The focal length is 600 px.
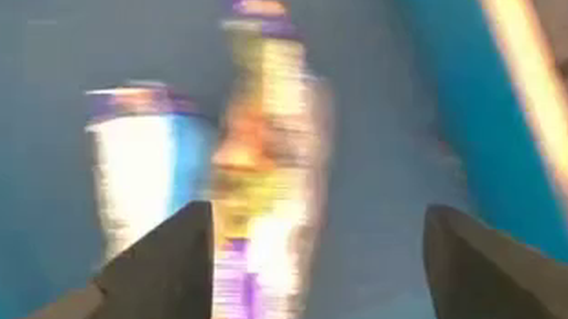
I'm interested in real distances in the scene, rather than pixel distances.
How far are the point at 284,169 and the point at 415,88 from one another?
0.057 m

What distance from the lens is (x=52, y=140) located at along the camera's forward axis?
20.1 centimetres

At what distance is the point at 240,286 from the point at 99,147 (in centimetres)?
6.9

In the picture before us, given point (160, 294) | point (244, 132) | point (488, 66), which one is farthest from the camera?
point (244, 132)

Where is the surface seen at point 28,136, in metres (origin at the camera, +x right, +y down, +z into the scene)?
(-0.088, -0.008, 0.200)

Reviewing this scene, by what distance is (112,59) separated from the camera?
199 millimetres

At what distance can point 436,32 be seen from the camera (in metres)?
0.181

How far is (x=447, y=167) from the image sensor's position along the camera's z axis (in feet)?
0.692

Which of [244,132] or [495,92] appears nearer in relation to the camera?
[495,92]

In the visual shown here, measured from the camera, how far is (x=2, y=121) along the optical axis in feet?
0.651

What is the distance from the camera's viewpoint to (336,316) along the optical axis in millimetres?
217

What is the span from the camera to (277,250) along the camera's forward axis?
190 mm

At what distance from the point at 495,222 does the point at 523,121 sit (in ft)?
0.195

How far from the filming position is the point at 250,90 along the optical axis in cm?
17.9

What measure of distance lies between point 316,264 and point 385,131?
0.176ft

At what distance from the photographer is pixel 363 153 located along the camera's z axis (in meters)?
0.209

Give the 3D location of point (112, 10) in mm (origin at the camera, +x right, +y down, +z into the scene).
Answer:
(-58, -51, 196)

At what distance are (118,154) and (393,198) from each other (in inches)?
3.79

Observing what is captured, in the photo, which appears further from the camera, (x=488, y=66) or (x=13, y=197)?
(x=13, y=197)

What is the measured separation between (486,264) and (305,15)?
0.135 meters

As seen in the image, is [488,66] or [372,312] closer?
[488,66]

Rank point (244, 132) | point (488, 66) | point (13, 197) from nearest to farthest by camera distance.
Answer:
point (488, 66)
point (244, 132)
point (13, 197)

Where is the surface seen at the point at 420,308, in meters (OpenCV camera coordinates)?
(0.050, 0.054, 0.218)
